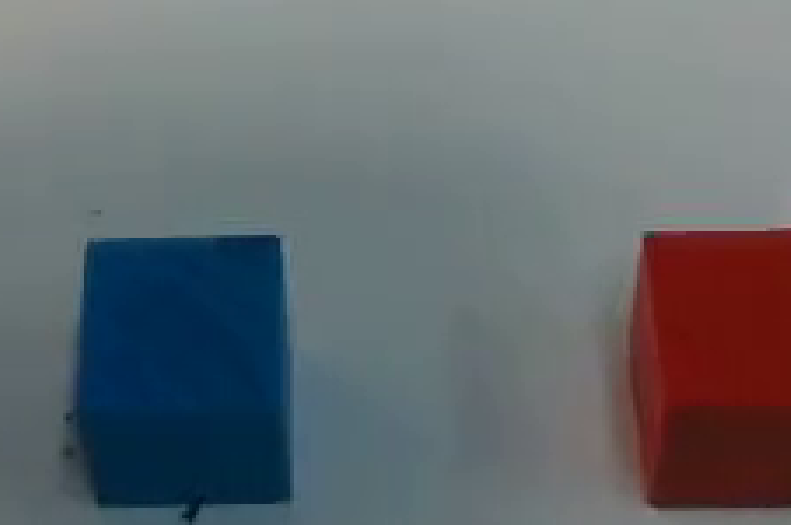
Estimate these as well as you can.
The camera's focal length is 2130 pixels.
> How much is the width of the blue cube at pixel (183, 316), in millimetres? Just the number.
50
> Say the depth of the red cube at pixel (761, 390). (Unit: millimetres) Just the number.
480
